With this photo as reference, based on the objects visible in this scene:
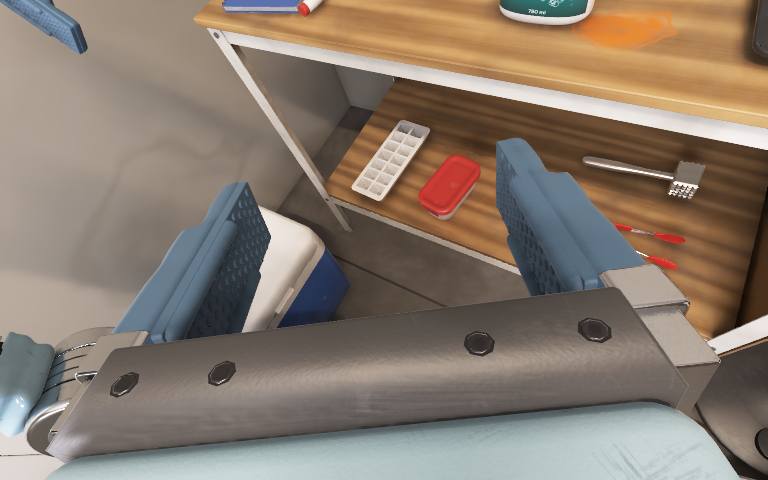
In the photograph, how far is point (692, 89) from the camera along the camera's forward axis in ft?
1.191

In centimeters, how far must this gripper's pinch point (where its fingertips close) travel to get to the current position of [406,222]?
85.3

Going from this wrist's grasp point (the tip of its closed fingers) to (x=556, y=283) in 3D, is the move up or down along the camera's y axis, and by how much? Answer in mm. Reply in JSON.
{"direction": "down", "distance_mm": 30}

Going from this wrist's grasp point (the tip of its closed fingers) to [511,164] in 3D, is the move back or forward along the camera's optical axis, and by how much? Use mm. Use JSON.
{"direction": "back", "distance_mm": 28}

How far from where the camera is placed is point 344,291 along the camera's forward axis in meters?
1.196

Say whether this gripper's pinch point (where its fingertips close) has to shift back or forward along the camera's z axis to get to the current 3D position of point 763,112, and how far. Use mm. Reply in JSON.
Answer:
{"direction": "forward", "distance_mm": 184}

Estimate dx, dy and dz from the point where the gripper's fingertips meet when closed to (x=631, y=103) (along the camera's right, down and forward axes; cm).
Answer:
(25.5, -12.0, 23.5)

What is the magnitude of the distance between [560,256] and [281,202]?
56.46 inches

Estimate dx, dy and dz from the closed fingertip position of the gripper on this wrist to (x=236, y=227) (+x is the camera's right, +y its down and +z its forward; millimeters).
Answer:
(-46, 15, -25)

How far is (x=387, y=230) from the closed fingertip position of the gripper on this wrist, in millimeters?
1134

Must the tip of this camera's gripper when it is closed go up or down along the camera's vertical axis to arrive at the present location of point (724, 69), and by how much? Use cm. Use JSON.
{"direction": "up", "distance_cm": 14.4}

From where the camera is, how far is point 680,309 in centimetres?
7.2

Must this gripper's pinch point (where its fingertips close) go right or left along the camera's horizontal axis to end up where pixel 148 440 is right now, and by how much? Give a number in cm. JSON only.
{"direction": "left", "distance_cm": 3.2}

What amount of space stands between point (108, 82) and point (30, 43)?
0.139 meters

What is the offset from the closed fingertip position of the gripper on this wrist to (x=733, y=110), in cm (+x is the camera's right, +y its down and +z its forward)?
(31.9, -9.8, 19.2)

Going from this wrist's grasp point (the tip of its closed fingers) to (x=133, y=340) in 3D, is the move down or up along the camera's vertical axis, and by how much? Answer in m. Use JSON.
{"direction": "down", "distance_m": 0.042}

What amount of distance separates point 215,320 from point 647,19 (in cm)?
52.3

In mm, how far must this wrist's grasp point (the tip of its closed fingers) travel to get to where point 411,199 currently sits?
887

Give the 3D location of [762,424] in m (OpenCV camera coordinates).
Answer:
(0.807, 0.393, 0.813)

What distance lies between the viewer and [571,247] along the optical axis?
0.089 meters
